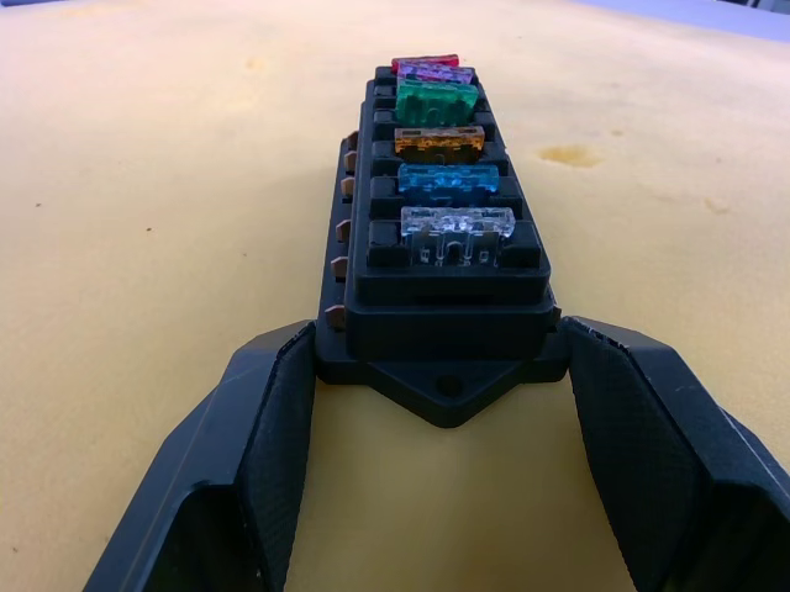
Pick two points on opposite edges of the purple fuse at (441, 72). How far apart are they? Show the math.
Actual size ≈ 2.2 cm
Opposite edges: (398, 70), (473, 74)
Size in the image = √((473 − 398)² + (74 − 70)²) = 75 px
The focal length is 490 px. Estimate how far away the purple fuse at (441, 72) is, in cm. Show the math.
Distance = focal length × actual size / size in the image = 490 × 2.2 / 75 = 14.4 cm
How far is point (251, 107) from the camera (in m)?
0.20
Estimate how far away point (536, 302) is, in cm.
9.0
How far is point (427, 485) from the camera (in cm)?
8.8
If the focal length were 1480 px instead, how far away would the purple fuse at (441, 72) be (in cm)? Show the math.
Distance = focal length × actual size / size in the image = 1480 × 2.2 / 75 = 43.4 cm
